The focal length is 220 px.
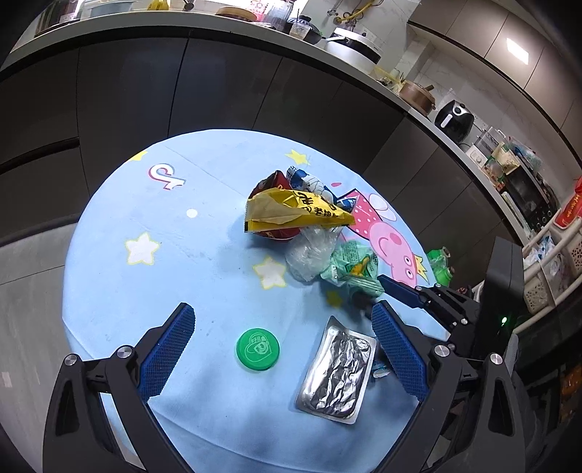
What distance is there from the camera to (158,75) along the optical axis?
43.5 cm

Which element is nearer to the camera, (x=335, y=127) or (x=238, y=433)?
(x=238, y=433)

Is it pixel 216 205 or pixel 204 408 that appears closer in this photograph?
pixel 204 408

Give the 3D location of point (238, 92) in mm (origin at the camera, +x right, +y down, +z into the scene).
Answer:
(-164, -530, 637)

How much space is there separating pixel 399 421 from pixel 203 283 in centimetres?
26.5

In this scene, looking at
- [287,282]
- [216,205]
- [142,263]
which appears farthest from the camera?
[216,205]

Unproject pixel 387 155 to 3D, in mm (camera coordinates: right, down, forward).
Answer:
(713, -628, 1364)

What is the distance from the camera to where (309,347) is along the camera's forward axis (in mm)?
198

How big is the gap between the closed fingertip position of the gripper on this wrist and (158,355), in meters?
0.079

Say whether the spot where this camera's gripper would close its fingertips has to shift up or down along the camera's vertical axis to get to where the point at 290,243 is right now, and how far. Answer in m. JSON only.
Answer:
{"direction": "up", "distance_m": 0.036}

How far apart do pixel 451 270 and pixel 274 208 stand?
1.080 meters

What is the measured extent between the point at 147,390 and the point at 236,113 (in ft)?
2.809

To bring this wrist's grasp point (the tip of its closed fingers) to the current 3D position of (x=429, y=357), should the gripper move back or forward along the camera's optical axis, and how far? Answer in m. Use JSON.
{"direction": "back", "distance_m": 0.066}

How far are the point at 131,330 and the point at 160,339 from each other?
103 mm

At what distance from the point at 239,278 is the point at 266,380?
0.101m

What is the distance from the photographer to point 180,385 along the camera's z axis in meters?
0.133

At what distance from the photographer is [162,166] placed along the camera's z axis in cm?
25.9

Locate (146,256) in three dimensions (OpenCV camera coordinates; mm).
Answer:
(-133, 11, 185)

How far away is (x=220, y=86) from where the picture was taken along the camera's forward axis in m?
0.581

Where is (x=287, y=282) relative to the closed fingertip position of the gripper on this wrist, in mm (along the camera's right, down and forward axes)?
(2, 5, 104)

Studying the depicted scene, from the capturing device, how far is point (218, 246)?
0.743 feet

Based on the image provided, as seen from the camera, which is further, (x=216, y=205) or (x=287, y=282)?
(x=216, y=205)

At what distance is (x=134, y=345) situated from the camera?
0.444 ft

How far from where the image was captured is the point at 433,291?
194mm

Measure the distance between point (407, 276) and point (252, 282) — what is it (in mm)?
258

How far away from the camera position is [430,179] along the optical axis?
1163mm

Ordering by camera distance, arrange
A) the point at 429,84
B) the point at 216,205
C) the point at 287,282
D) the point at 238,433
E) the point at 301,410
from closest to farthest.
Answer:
the point at 238,433, the point at 301,410, the point at 287,282, the point at 216,205, the point at 429,84
